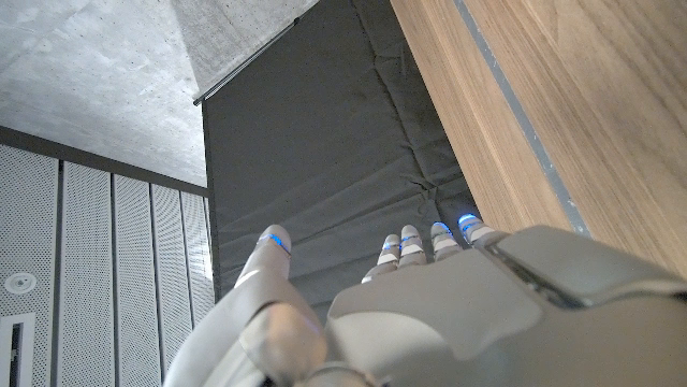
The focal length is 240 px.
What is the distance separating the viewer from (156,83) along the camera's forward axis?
3.329 ft

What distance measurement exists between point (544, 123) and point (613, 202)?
0.080 m

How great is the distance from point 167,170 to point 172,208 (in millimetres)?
231

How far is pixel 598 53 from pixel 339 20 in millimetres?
855

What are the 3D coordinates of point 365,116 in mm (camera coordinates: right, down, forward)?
(62, -243, 710)

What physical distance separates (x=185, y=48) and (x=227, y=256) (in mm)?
757

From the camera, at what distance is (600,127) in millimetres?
163

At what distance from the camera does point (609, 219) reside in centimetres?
18.0

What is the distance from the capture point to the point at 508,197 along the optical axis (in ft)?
1.089

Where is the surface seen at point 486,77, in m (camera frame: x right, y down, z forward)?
(0.170, -0.140, 0.284)

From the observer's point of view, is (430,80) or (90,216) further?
(90,216)

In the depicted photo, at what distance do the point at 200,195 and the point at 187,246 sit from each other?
1.355 feet

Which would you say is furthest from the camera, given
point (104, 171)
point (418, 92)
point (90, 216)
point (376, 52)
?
point (104, 171)

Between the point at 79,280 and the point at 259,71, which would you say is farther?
the point at 79,280

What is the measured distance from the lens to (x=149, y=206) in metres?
1.463

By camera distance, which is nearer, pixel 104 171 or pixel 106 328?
pixel 106 328

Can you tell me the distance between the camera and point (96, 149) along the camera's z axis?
1.248 metres

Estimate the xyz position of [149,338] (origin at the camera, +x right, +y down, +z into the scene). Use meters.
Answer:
(-1.025, 0.640, 1.251)

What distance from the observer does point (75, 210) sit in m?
1.125

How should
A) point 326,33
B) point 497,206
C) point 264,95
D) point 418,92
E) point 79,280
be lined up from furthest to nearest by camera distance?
point 79,280, point 264,95, point 326,33, point 418,92, point 497,206

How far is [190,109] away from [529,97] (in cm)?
138.8

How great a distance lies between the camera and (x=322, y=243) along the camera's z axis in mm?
713

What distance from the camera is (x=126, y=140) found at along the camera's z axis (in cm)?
124.6
